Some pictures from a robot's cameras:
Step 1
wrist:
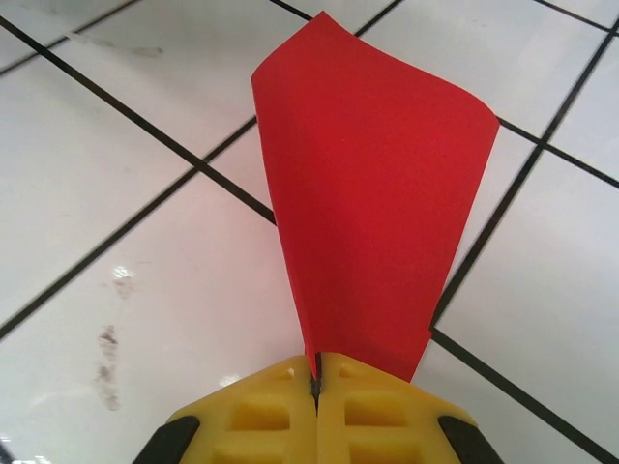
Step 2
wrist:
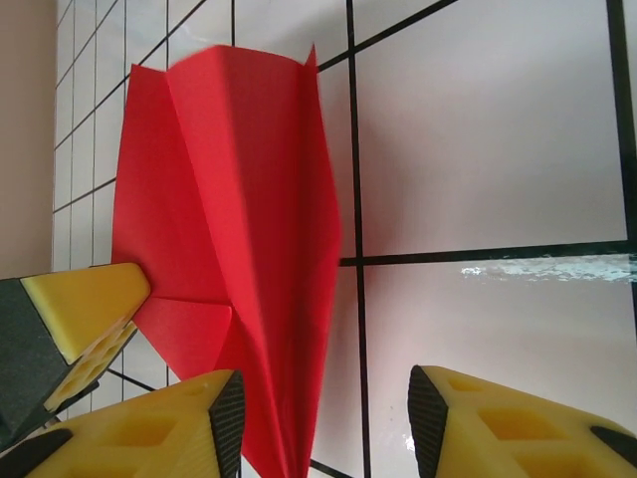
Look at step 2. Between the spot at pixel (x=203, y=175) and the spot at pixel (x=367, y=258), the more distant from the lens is the spot at pixel (x=367, y=258).
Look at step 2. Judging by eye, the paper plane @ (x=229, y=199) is 14.6 cm from the camera.
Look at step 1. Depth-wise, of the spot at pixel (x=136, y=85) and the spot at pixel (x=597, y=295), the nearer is the spot at pixel (x=597, y=295).
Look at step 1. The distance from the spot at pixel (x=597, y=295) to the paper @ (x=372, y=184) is 8.6 cm.
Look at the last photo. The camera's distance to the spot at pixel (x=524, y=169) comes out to 13.1 cm.
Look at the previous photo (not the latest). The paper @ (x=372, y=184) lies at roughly 14.1 cm from the camera.
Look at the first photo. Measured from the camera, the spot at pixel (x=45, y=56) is 16.8 cm away.
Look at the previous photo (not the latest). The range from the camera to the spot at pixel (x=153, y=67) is 16.9 cm.
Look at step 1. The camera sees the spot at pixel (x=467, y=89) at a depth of 17.3 cm.
